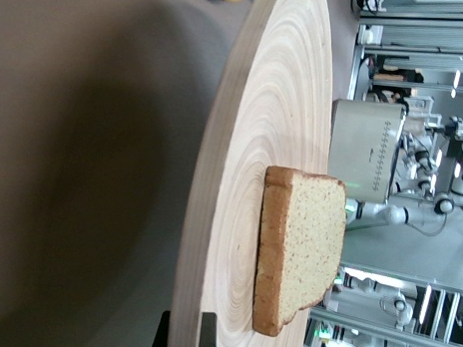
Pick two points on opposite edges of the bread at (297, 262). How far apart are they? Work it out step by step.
Real size ~ 10.5 cm
Edge pixels: (291, 320), (308, 174)
Size in the image = sqrt((308 - 291)**2 + (320 - 174)**2) = 147 px
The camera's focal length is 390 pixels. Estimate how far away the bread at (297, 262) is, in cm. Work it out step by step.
Depth = focal length * real size / size in the image = 390 * 10.5 / 147 = 27.9 cm
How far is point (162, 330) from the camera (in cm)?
14.4
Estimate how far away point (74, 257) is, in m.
0.172
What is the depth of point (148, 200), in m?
0.225
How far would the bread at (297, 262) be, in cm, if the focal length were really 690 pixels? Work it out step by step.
Depth = focal length * real size / size in the image = 690 * 10.5 / 147 = 49.3 cm
